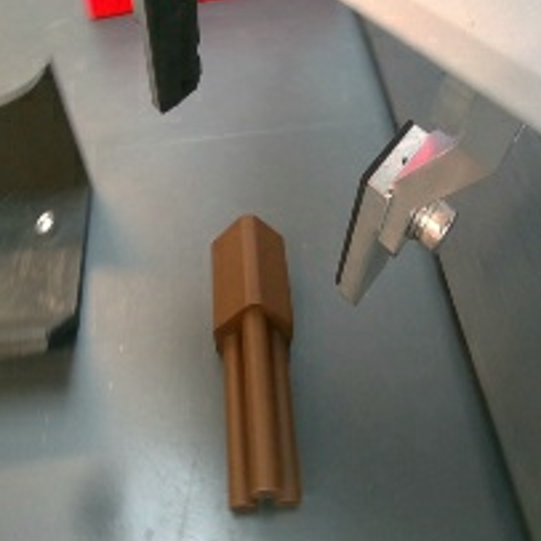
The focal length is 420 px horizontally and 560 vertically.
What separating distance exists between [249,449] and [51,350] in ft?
0.39

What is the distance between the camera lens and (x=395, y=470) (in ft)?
0.66

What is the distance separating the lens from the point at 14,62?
1.042 feet

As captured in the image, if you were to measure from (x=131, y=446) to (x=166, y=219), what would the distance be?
0.10 m

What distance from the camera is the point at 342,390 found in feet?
0.71

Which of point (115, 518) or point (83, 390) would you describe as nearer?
point (115, 518)

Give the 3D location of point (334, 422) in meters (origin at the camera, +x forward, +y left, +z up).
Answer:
(0.209, -0.031, -0.056)

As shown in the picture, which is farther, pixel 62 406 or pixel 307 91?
pixel 307 91

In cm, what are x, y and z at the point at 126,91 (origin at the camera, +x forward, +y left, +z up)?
(30.6, 11.0, 10.2)

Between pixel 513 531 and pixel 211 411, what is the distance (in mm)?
140

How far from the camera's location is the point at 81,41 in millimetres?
332

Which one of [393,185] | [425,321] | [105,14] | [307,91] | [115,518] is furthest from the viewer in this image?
[105,14]

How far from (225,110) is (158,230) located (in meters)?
0.09

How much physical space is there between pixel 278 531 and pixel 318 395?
0.05 m

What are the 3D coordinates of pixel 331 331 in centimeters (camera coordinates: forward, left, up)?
(23.0, -3.3, -2.5)

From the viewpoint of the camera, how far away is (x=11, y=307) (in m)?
0.22

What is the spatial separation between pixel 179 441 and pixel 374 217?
0.437ft

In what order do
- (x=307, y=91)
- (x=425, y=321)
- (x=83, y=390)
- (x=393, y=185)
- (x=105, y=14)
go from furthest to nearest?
(x=105, y=14) → (x=307, y=91) → (x=425, y=321) → (x=83, y=390) → (x=393, y=185)

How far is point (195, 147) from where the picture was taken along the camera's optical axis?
0.930 ft

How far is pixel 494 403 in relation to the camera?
20.5 cm

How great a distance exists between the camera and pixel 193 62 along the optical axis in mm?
145

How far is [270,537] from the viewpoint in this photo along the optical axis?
0.612 ft
